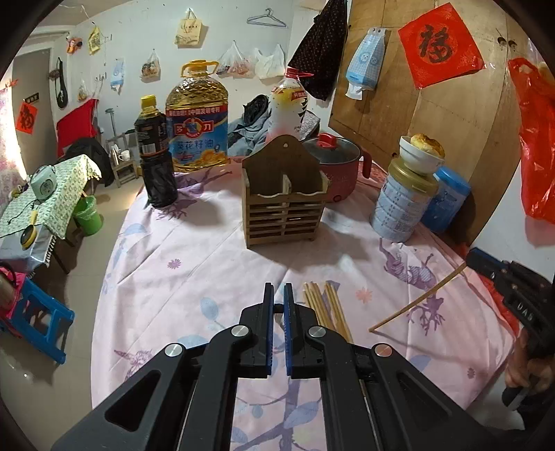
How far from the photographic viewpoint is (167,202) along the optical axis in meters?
0.470

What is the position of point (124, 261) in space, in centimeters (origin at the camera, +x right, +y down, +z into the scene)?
(-29.5, 4.9, 32.8)

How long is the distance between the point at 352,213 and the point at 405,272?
0.204 m

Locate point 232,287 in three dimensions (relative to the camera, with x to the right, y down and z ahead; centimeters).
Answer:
(-7.7, 8.6, 34.4)

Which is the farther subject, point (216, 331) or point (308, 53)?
point (308, 53)

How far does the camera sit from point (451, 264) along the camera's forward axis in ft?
1.369

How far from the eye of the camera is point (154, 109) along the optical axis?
33.2 centimetres

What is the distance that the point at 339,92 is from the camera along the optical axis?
1.027m

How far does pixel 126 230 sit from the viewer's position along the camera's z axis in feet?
1.286

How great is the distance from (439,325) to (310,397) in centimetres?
29.1

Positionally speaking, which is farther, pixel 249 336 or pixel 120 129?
pixel 120 129

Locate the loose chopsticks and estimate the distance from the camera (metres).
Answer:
(336,306), 0.338 metres

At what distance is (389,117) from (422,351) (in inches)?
34.37

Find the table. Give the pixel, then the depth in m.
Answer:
(194, 264), 0.366 m

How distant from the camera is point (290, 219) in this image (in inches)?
15.36

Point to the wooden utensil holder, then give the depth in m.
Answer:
[284, 205], 0.360 m

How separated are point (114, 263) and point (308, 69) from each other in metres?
1.305

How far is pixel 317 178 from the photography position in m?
0.385

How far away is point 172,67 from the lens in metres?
1.539

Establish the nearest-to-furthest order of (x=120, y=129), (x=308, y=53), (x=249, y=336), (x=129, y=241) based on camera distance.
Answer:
(x=249, y=336) → (x=129, y=241) → (x=308, y=53) → (x=120, y=129)
